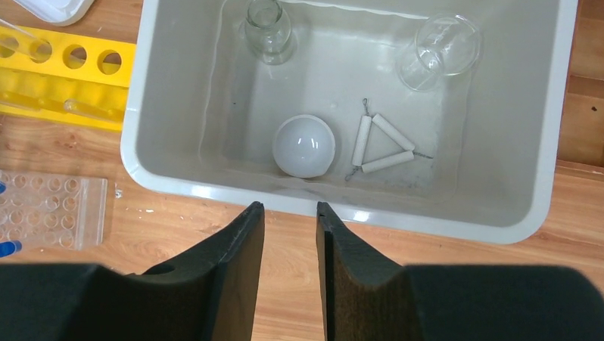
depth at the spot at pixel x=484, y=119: 11.1 in
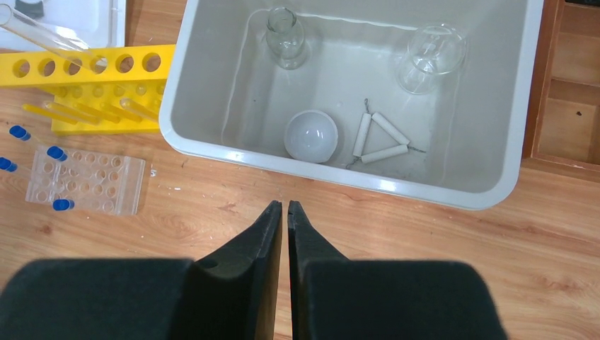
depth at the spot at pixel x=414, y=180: 14.5 in
